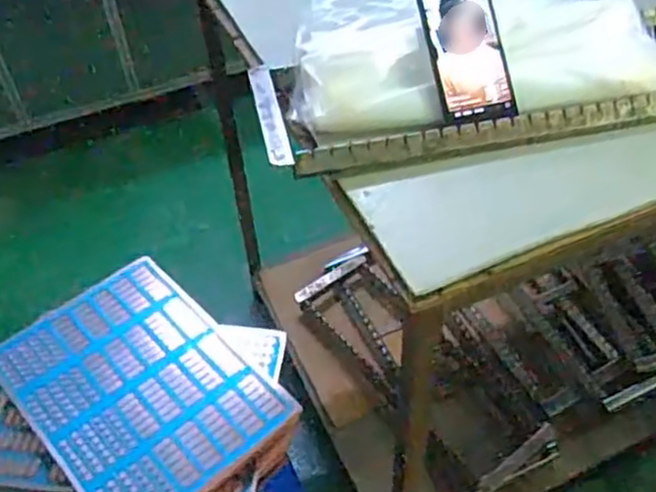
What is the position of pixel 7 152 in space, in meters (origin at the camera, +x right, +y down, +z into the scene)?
(-0.819, -0.239, 1.801)

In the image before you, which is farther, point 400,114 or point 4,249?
point 4,249

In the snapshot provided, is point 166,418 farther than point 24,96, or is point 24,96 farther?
point 24,96

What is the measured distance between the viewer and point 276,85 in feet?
2.59

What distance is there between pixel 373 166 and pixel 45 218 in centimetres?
139.1

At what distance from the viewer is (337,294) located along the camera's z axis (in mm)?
1416

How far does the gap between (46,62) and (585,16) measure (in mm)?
1412

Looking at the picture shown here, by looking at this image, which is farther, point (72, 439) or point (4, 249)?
point (4, 249)

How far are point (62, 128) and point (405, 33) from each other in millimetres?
1326

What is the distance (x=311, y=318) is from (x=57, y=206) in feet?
2.81

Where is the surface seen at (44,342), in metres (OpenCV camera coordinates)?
(-0.354, 0.122, 0.874)

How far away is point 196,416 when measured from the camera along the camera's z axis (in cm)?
80.7

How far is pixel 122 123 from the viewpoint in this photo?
1874 mm

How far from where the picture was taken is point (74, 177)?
1.88 metres

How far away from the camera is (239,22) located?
0.96 m

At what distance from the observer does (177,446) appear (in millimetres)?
779

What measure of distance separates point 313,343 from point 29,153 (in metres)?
0.96

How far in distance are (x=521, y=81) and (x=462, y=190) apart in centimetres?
19.8

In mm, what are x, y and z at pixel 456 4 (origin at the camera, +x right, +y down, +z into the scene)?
(138, -258, 750)

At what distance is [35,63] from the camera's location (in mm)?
1740

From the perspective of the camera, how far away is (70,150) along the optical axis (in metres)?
1.85
